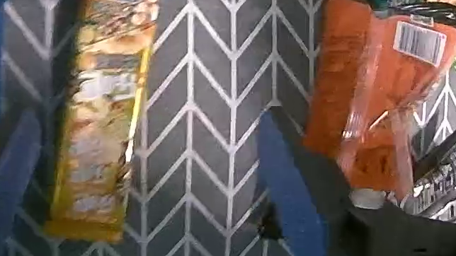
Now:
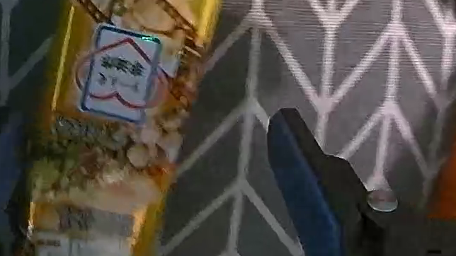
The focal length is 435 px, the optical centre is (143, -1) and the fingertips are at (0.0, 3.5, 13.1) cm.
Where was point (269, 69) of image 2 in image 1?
out of view
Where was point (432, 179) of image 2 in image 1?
[314, 59]
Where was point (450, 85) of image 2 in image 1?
out of view
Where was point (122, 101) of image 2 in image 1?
out of view
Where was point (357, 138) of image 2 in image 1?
[256, 29]
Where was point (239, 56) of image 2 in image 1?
out of view
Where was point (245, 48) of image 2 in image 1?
out of view
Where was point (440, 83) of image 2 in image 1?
out of view
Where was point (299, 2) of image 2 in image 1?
out of view
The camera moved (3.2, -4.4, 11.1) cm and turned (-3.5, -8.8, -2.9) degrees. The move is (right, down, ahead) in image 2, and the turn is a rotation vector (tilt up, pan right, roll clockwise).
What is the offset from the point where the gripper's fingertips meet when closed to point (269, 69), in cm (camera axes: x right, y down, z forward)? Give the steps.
Same point in image 1: out of view, so can't triangulate
Estimated depth: about 13.9 cm
Right of the camera: about 4.2 cm
Down from the camera: about 2.3 cm
Offset = (right, down, depth) - fingertips = (4.2, 2.3, 13.9) - (0.0, 3.5, 13.1) = (4.2, -1.2, 0.8) cm
Is that point where the fingertips would close? maybe
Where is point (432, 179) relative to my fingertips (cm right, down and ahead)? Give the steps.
Same point in image 1: (314, 59)
Lens distortion: too large to triangulate
Estimated depth: about 13.8 cm
Right of the camera: about 11.8 cm
Down from the camera: about 7.4 cm
Offset = (right, down, depth) - fingertips = (11.8, 7.4, 13.8) - (0.0, 3.5, 13.1) = (11.8, 3.9, 0.7) cm
Is that point where the fingertips would close? no
